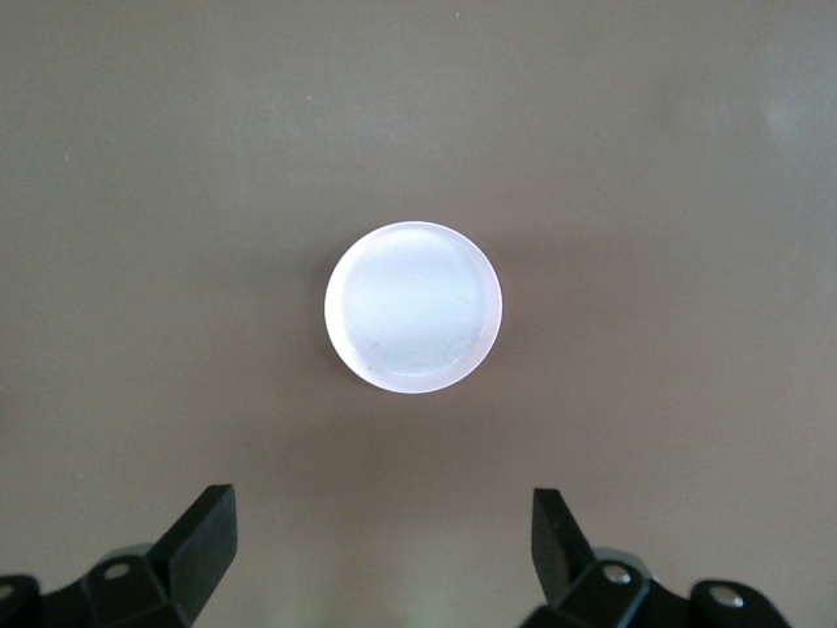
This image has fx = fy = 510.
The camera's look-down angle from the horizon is 75°.
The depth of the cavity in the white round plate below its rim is 1.4 cm.
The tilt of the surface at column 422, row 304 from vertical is 89°.
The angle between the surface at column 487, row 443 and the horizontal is 0°.
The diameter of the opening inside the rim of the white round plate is 17.4 cm.
